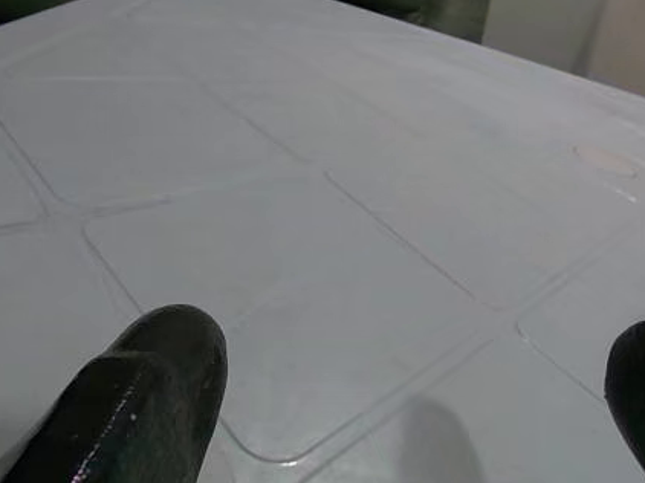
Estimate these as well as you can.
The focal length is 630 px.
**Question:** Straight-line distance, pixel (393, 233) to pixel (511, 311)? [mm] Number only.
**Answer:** 57

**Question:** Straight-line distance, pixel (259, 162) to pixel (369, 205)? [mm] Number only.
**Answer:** 51

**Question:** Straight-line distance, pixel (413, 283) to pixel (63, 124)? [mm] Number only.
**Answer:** 150

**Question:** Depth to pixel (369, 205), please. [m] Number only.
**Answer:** 0.26

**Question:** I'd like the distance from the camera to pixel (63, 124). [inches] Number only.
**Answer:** 10

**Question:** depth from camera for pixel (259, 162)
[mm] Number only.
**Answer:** 274

